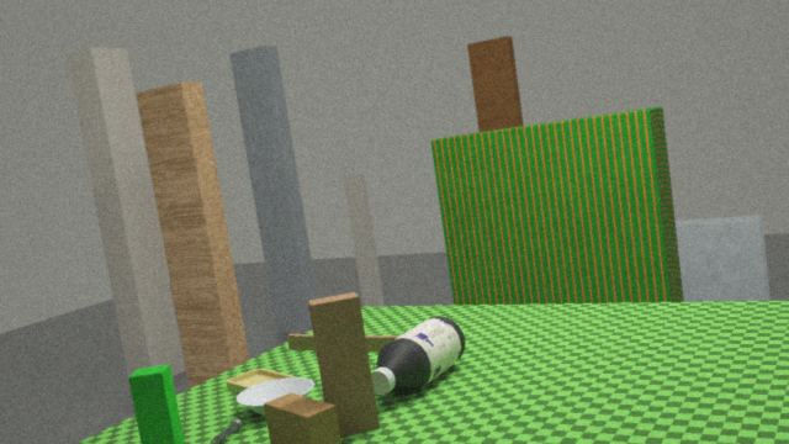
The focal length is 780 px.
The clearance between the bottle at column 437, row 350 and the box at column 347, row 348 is 31 mm.
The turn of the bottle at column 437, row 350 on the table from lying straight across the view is 60 deg.
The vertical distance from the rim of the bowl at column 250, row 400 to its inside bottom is 22 mm.
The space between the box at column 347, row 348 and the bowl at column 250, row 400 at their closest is 75 mm.
